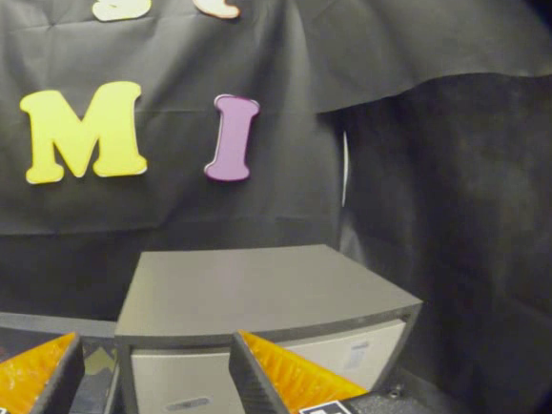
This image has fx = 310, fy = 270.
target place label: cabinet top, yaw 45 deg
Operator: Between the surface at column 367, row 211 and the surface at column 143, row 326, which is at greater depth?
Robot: the surface at column 367, row 211
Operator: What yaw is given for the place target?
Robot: The place target's yaw is 45 degrees.
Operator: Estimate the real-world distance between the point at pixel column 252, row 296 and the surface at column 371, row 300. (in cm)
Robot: 16.6 cm
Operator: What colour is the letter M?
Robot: Yellow.
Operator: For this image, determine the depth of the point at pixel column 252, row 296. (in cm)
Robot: 38.7 cm
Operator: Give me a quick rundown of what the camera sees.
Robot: A grey-topped cabinet with pale drawer fronts stands in front of a dark hanging sheet. Colourful letters are fixed to the sheet, with more partly cut off at the top. Two gripper fingers with orange pads show at the bottom edge.
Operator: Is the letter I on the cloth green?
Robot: No, it's purple.
